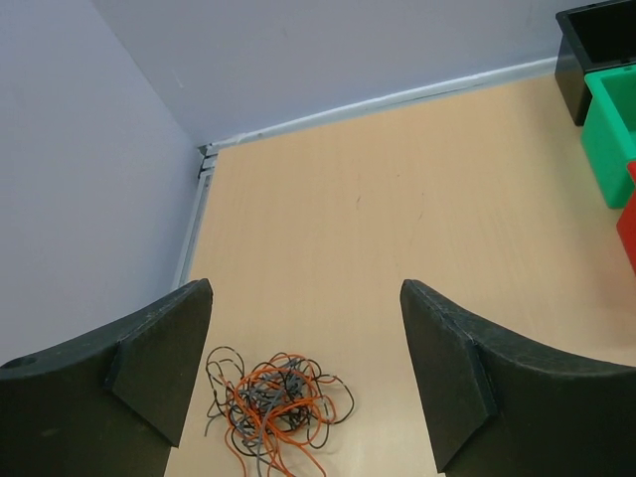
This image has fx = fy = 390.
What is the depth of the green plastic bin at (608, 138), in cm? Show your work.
True size: about 12.9 cm
Edge pixels: (608, 70), (608, 206)
Size in the image = 206 - 70 = 136 px
Depth = focal length * true size / size in the image = 390 * 12.9 / 136 = 37.0 cm
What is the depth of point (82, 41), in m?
0.450
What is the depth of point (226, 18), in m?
0.489
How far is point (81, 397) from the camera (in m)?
0.070
